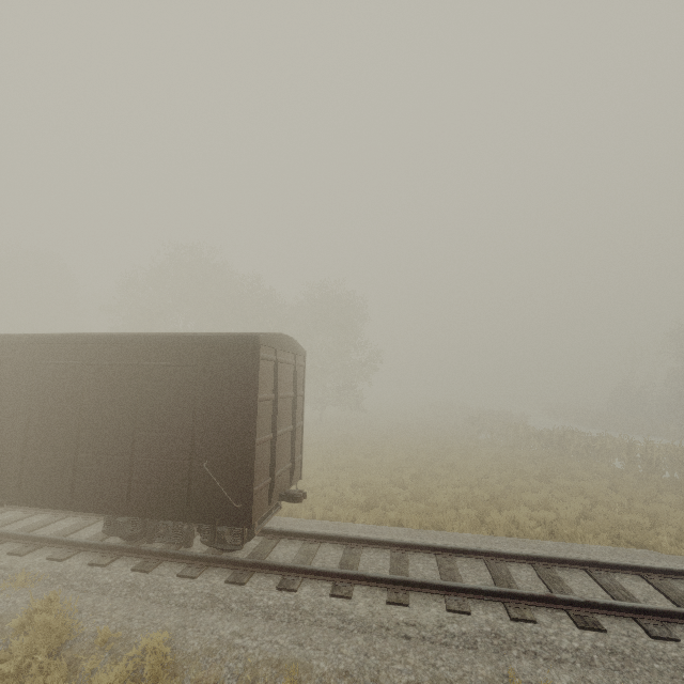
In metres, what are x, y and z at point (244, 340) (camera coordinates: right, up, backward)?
(-1.96, 0.03, -6.86)

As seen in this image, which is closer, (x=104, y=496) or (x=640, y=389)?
(x=104, y=496)

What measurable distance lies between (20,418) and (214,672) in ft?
21.8

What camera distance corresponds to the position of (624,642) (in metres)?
5.31

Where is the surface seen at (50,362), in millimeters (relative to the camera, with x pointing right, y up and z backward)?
(-6447, -461, -7570)

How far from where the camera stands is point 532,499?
12.3m

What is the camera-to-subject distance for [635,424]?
3331 cm

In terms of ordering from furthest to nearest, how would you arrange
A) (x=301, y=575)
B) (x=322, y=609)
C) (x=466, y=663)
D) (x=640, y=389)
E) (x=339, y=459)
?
(x=640, y=389), (x=339, y=459), (x=301, y=575), (x=322, y=609), (x=466, y=663)

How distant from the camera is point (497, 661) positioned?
16.7 feet

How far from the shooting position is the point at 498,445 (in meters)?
24.0

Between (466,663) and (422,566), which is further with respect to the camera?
(422,566)

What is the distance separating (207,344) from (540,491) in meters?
14.2

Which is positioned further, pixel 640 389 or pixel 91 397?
pixel 640 389

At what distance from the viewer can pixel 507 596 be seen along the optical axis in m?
6.20

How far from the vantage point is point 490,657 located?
16.9ft

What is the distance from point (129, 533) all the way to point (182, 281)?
89.8 ft

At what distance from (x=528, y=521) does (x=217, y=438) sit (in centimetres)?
976

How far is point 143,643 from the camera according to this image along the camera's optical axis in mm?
4867

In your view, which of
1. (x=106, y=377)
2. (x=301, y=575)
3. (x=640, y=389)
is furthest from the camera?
(x=640, y=389)

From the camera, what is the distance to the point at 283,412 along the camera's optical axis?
27.5ft

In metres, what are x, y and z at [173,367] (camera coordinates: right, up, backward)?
(-3.50, -0.52, -7.11)

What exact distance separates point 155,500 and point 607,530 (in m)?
12.2
